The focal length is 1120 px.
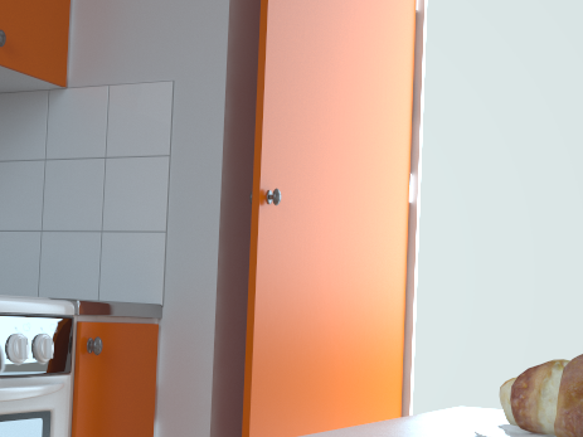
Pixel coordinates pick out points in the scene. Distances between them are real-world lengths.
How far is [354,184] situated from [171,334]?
696 millimetres

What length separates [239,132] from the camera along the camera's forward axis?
2.75 metres

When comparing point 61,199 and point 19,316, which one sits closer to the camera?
point 19,316

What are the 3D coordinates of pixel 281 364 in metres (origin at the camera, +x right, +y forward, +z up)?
(-0.02, 2.69, -0.35)

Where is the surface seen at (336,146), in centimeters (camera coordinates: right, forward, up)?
(12, 295, 19)

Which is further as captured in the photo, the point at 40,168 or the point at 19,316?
the point at 40,168

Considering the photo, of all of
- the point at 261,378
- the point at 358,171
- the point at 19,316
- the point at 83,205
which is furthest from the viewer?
the point at 358,171

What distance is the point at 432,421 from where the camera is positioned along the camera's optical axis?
0.86m

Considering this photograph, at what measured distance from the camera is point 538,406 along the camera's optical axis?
74cm

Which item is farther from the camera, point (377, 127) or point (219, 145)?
point (377, 127)

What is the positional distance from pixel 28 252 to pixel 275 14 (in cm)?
88

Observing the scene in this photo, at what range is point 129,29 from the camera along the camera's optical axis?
2.81 m

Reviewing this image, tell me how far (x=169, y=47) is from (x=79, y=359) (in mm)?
839

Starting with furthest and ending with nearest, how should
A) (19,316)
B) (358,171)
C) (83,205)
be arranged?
(358,171) → (83,205) → (19,316)

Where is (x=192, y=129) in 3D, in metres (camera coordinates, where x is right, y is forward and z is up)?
(-0.24, 2.71, 0.22)

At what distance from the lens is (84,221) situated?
2799 mm

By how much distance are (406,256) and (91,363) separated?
1243 mm

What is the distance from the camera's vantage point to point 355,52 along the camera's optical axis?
3057 mm

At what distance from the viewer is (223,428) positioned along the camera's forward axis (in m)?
2.67

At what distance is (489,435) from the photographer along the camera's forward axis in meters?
0.74

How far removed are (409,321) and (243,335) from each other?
0.75 meters

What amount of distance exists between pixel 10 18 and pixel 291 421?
119 centimetres

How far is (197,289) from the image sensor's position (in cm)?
266
